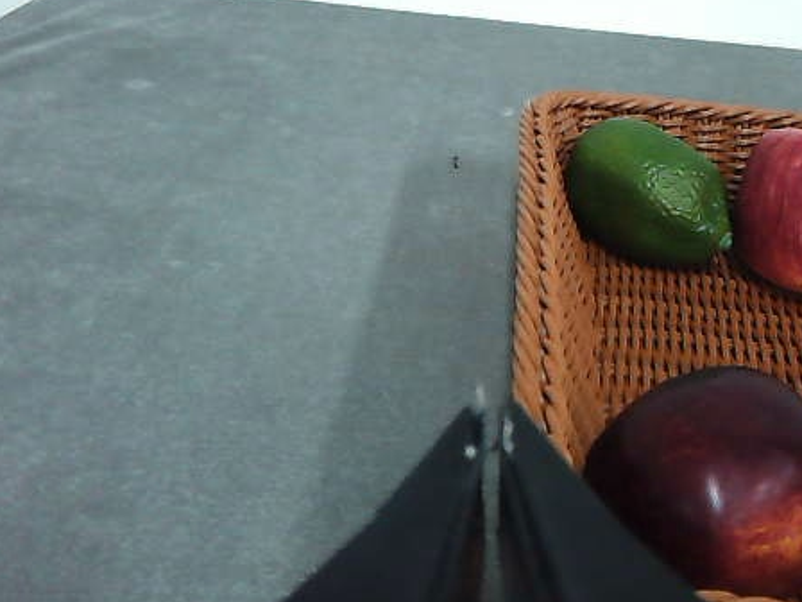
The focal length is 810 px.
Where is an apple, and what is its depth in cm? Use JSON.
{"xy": [720, 468], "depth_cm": 19.7}
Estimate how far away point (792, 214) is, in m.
0.34
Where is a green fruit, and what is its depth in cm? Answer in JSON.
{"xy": [645, 194], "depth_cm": 35.1}
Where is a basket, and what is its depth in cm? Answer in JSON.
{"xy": [605, 328], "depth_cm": 33.2}
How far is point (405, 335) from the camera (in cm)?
33.4
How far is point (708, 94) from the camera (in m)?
0.61
